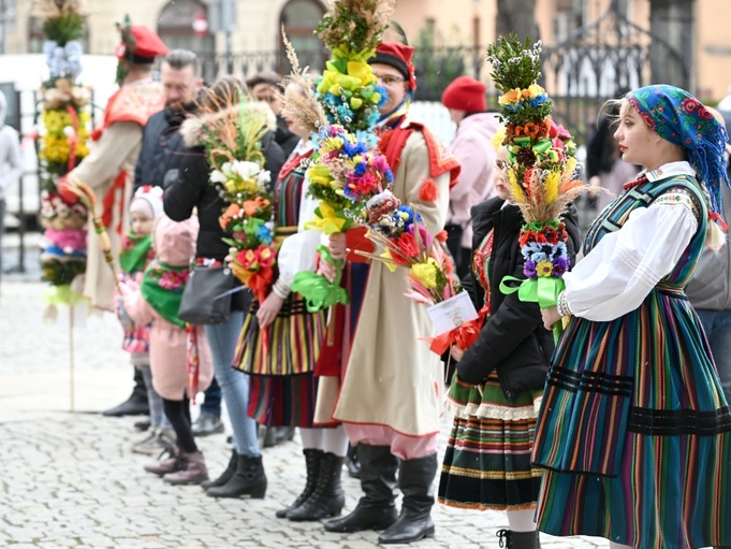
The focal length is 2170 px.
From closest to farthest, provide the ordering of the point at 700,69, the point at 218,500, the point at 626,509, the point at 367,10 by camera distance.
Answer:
the point at 626,509, the point at 367,10, the point at 218,500, the point at 700,69

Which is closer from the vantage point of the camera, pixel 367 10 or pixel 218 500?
pixel 367 10

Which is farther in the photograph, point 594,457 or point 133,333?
point 133,333

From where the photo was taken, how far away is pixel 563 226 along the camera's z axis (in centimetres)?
714

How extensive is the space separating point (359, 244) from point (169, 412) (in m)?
2.31

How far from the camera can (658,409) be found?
658 centimetres

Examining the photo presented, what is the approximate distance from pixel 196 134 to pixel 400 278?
5.52ft

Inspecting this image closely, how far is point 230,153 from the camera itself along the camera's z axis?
32.7 ft

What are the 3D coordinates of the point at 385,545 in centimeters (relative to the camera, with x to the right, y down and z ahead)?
(8, 112, 897)

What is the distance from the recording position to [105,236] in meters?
12.4

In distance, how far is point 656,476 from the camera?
258 inches

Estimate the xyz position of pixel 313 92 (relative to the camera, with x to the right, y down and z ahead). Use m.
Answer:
(-0.21, -0.74, 8.86)

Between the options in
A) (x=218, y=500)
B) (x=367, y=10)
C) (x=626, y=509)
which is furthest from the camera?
(x=218, y=500)

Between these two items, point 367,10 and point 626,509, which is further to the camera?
point 367,10

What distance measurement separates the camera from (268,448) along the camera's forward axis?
12.1m

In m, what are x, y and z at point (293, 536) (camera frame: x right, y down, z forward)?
(-0.31, 1.12, 9.27)

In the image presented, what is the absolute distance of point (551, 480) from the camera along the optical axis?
678 cm

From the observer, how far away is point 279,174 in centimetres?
997

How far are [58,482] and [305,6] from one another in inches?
1926

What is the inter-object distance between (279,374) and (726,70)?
49.6m

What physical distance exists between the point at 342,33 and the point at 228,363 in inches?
91.1

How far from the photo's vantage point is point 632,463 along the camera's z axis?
21.6 ft

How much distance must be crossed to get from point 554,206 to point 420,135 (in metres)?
2.13
